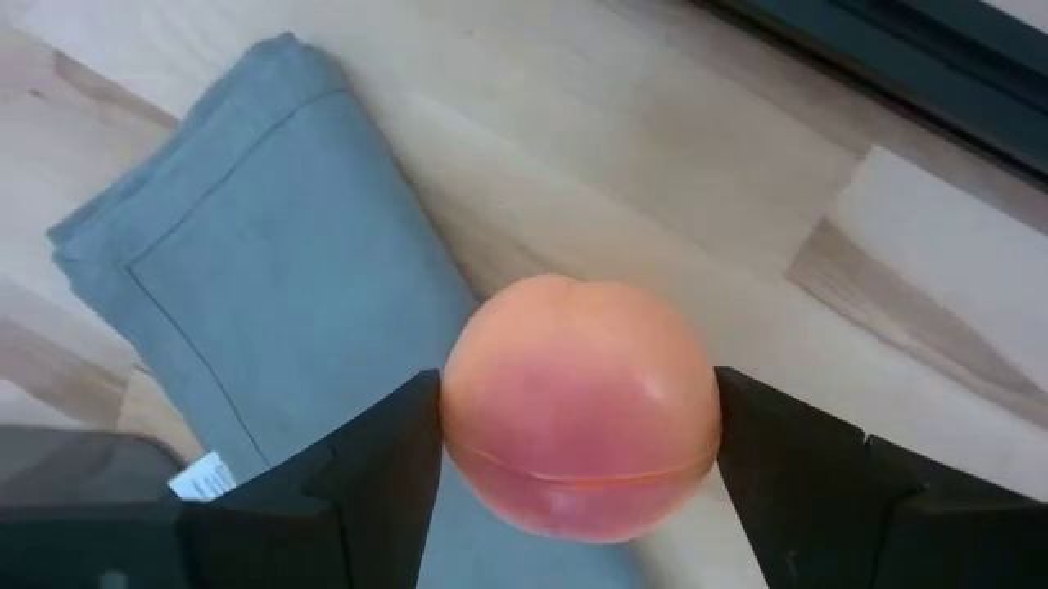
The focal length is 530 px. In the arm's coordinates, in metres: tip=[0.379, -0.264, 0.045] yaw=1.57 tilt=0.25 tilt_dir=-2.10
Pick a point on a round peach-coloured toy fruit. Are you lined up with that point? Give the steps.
Round peach-coloured toy fruit: pixel (580, 406)
Spot straight below the gripper: (577, 386)
Offset right in the image: about 0.003 m
Offset up in the image: about 0.008 m, after correcting for the viewing angle (in raw pixels, the point is below the landing spot)
Image right, in the arm's axes = (cos(yaw), sin(yaw)) = (cos(1.57), sin(1.57)) = (0.001, 1.000)
Image up, in the arm's axes = (-sin(yaw), cos(yaw)) = (-1.000, 0.001)
Move = offset right * image right + offset up * image up = 0.003 * (0.001, 1.000) + 0.008 * (-1.000, 0.001) = (-0.008, 0.003) m
New position = tip + move = (0.379, -0.264) + (-0.008, 0.003) = (0.371, -0.261) m
Length of the move = sqrt((-0.008)^2 + 0.003^2) = 0.009 m
Lined up (within 0.02 m)? 0.009 < 0.02, so yes
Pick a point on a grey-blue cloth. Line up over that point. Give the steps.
Grey-blue cloth: pixel (252, 256)
Spot straight below the gripper: (577, 386)
Offset right in the image: about -0.103 m
Offset up in the image: about 0.018 m
Image right, in the arm's axes = (cos(yaw), sin(yaw)) = (cos(1.57), sin(1.57)) = (0.001, 1.000)
Image up, in the arm's axes = (-sin(yaw), cos(yaw)) = (-1.000, 0.001)
Move = offset right * image right + offset up * image up = -0.103 * (0.001, 1.000) + 0.018 * (-1.000, 0.001) = (-0.018, -0.103) m
New position = tip + move = (0.379, -0.264) + (-0.018, -0.103) = (0.361, -0.367) m
Length of the move = sqrt((-0.018)^2 + (-0.103)^2) = 0.105 m
Lined up before the move (within 0.02 m)? 0.105 >= 0.02, so no
